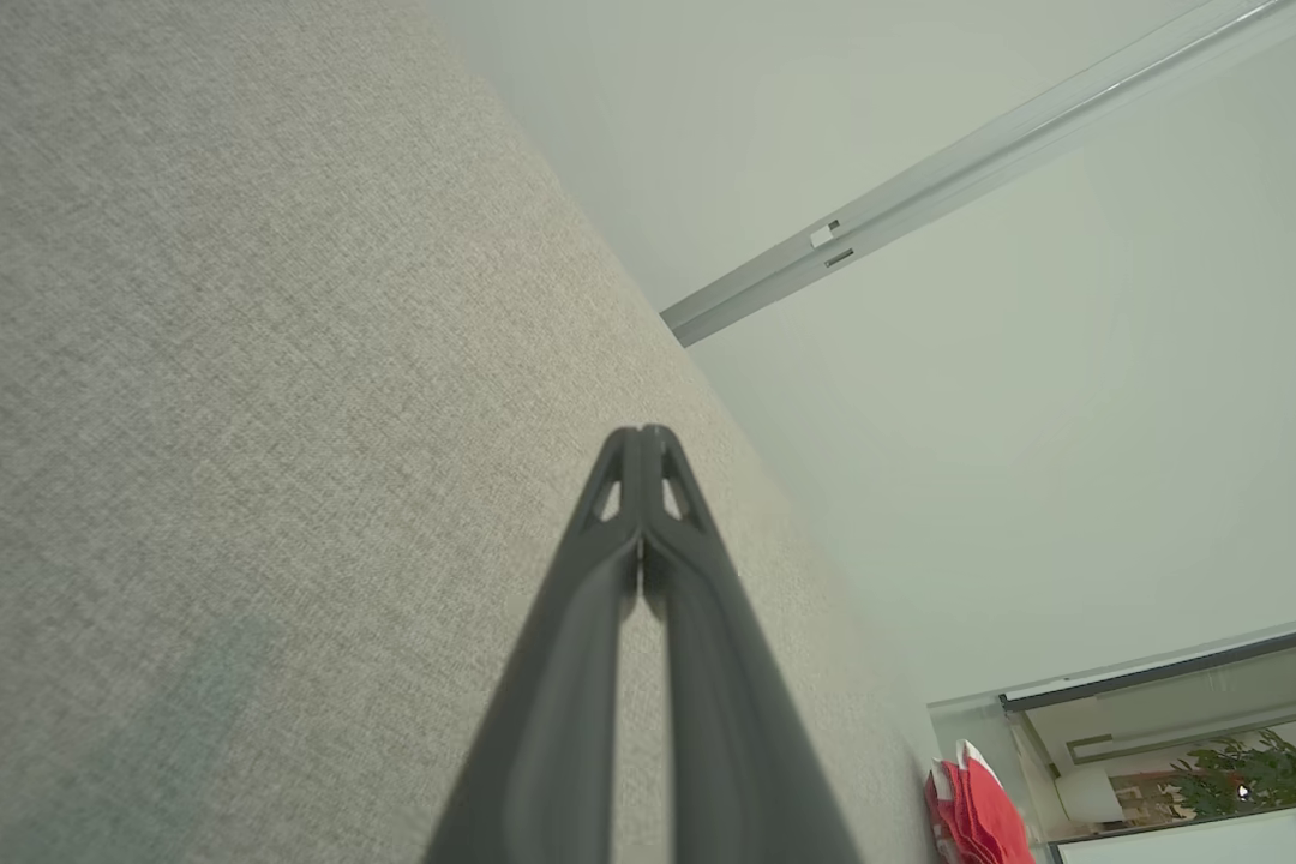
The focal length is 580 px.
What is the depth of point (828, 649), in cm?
42.5
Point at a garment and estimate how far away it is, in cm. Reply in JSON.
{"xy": [976, 815], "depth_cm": 43.3}
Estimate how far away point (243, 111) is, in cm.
19.2
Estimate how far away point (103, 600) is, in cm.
11.8
